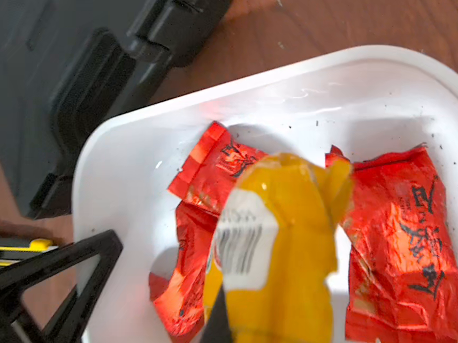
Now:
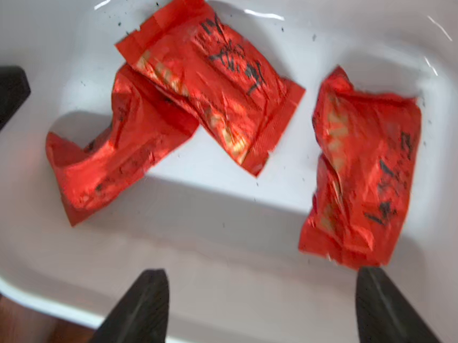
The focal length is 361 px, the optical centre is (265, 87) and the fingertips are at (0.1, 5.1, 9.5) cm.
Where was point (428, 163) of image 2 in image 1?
out of view
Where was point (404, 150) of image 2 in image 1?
[422, 205]
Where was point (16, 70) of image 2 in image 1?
[108, 233]
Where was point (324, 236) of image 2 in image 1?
[369, 320]
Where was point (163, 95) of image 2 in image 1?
[212, 217]
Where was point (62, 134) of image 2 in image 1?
[157, 272]
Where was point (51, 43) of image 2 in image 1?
[132, 202]
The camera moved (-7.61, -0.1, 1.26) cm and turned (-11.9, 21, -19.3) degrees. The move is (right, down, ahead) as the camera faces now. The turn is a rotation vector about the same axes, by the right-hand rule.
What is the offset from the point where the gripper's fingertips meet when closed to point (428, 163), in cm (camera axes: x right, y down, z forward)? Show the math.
Match in image 1: out of view, so can't triangulate
Estimated depth ~ 20.4 cm
Right of the camera ~ 9.3 cm
Down from the camera ~ 4.0 cm
From the fingertips = (right, down, depth) - fingertips = (9.3, 4.0, 20.4) - (0.1, 5.1, 9.5) = (9.2, -1.1, 10.9) cm
Would the fingertips close on that exact spot? no
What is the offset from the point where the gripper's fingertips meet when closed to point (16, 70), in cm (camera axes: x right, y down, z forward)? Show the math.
Match in image 1: (108, 233)
Lens distortion: small
With the camera's turn undone = (108, 233) rotated by (11.9, -21, 19.3) degrees = (-114, 83)
Disparity in x = -114 - 16 = -130 px
Pixels from centre = -114 - 265 = -379 px
Depth = (focal length * move right - pixels from centre * move ahead) / disparity = (361 * (-7.61) - (-379) * 1.26) / (-130) = (-2747.21 - (-477.54)) / (-130) = -2269.67 / (-130) = 17.5 cm
Right of the camera = (x - centre x) * depth / focal length = (16 - 265) * 17.5 / 361 = -12.1 cm
Down from the camera = (y - centre y) * depth / focal length = (70 - 87) * 17.5 / 361 = -0.8 cm
From the fingertips = (right, down, depth) - fingertips = (-12.1, -0.8, 17.5) - (0.1, 5.1, 9.5) = (-12.2, -5.9, 8.0) cm
Would the fingertips close on that exact spot? no
